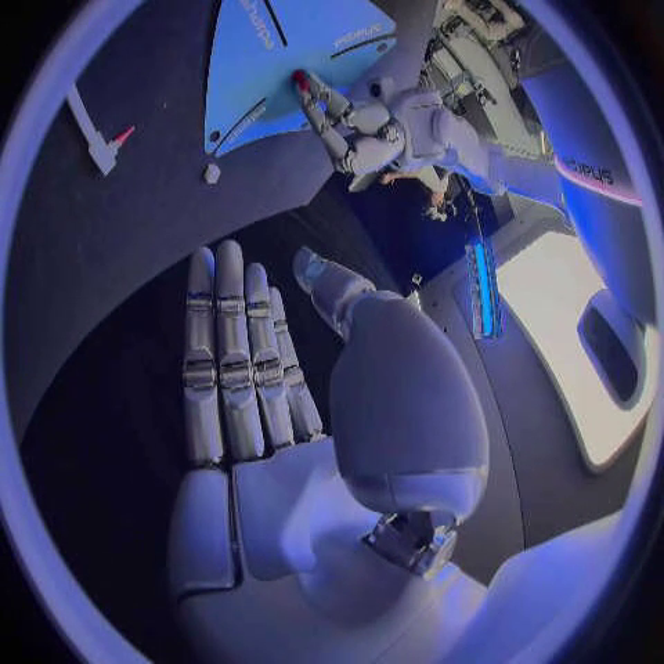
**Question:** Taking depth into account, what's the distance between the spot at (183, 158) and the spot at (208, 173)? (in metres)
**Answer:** 0.052 metres

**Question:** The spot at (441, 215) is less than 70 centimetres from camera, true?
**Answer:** no

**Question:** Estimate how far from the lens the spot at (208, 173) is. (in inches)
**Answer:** 7.6 inches

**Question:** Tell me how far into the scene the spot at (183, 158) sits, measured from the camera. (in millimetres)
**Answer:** 144 millimetres

